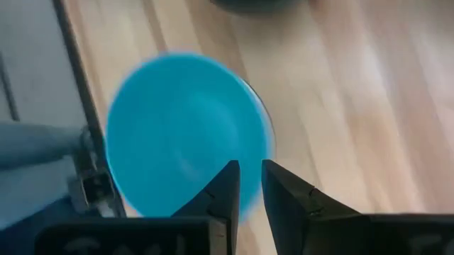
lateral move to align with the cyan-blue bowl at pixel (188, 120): Left: 5.0 centimeters
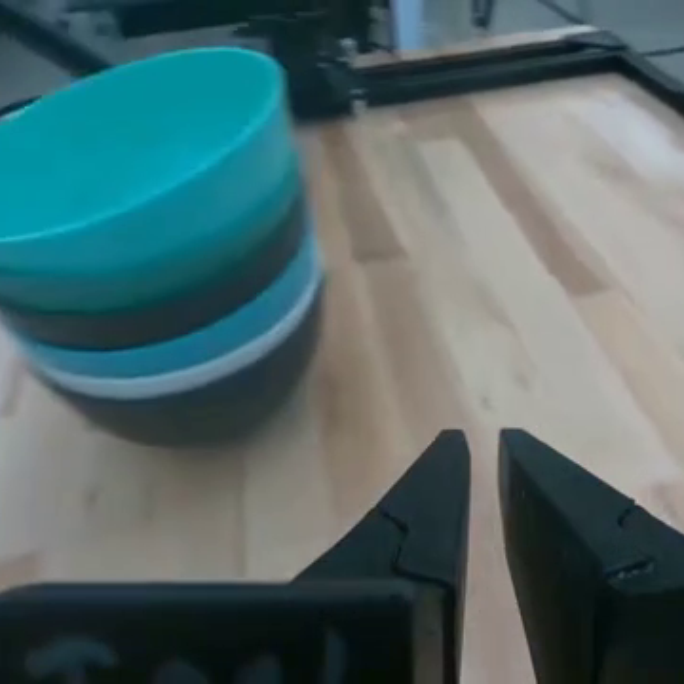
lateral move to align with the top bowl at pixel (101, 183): Left: 17.2 centimeters
